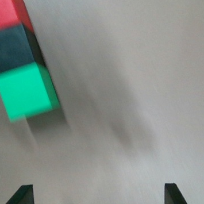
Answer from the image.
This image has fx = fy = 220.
distance camera pixel (x=58, y=140)
Options: 92.4 cm | 10.4 cm | 44.7 cm | 21.6 cm
21.6 cm

I'd like the distance from the camera to pixel (x=45, y=41).
Options: 10.8 cm | 5.5 cm | 21.4 cm
21.4 cm

How far from the camera would you say pixel (x=112, y=129) is?
Options: 21.6 cm | 10.6 cm
21.6 cm

Could you estimate how far pixel (x=133, y=182) is from the camera?
Options: 21.7 cm | 59.9 cm | 36.1 cm | 99.4 cm
21.7 cm

Tell me the distance between pixel (x=45, y=41) and pixel (x=81, y=186).
Options: 25.2 cm | 8.3 cm | 14.4 cm
14.4 cm

At what distance from the camera does pixel (x=81, y=186) appear?
Options: 47.4 cm | 32.1 cm | 70.0 cm | 21.7 cm
21.7 cm

